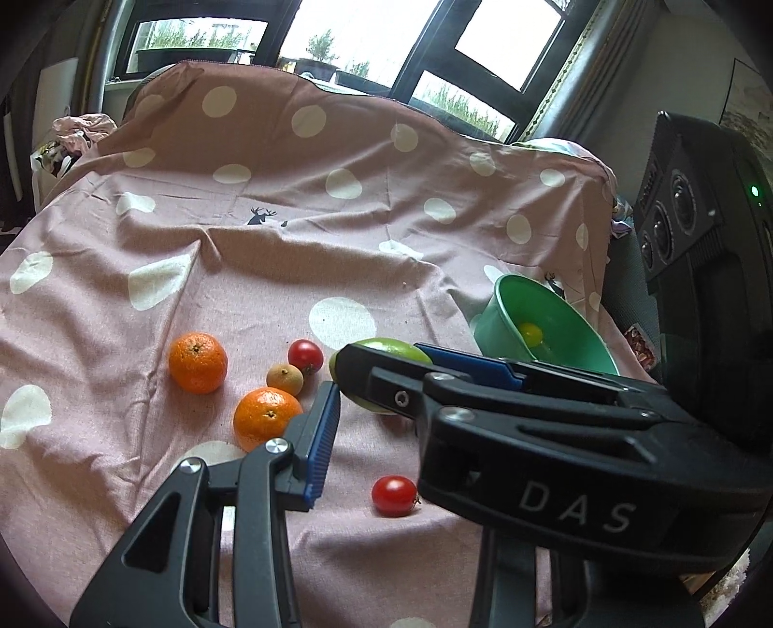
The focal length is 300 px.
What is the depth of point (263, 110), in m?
0.423
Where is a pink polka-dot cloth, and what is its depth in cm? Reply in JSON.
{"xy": [256, 208], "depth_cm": 37.2}
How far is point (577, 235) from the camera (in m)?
0.601
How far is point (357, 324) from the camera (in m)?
0.295
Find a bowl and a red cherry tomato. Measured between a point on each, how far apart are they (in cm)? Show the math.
Bowl: at (573, 343), depth ≈ 36.0 cm
Red cherry tomato: at (304, 354), depth ≈ 21.8 cm
Difference in the image plane ≈ 32.6 cm
Depth difference = 36.0 − 21.8 = 14.2 cm
Distance = √(difference in the image plane² + depth difference²) = √(32.6² + 14.2²) = 35.6 cm
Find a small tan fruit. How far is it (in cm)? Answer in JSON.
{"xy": [285, 378], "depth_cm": 19.5}
